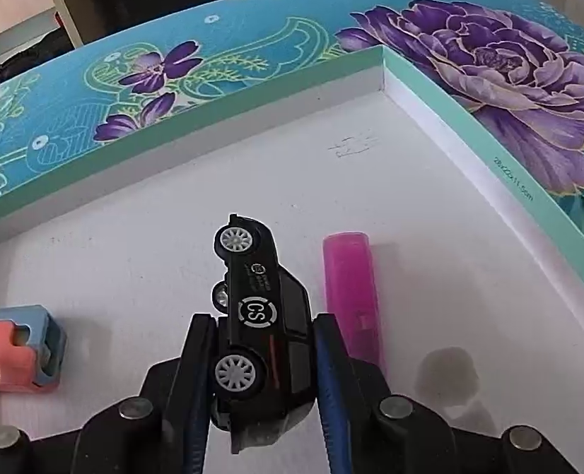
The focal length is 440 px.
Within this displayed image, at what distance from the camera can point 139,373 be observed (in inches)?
6.57

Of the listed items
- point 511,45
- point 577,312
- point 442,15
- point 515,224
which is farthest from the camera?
point 442,15

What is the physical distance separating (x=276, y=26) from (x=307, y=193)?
17.6 cm

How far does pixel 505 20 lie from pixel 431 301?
0.256 meters

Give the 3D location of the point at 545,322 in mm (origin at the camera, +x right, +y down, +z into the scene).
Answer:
(103, 35, 152)

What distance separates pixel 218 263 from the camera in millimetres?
194

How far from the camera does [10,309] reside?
0.174 m

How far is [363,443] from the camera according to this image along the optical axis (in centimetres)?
7.4

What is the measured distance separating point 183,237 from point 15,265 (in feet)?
0.351

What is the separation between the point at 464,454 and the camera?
0.071 m

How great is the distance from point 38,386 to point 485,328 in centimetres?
18.7

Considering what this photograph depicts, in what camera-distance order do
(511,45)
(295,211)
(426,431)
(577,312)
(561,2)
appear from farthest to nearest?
(561,2), (511,45), (295,211), (577,312), (426,431)

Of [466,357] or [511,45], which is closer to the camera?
[466,357]

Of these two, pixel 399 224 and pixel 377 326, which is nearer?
pixel 377 326

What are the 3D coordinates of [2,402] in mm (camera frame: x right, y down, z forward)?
(-136, 82, 163)

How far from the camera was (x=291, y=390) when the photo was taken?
10.5 cm

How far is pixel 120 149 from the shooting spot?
0.723 feet

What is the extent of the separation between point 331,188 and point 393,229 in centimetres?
3.9

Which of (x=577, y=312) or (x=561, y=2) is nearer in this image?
(x=577, y=312)

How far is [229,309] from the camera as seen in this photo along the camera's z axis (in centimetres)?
11.3

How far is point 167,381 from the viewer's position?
0.088 m

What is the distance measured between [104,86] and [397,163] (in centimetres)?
23.4

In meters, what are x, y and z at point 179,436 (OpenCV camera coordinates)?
(-0.020, 0.037, 0.072)
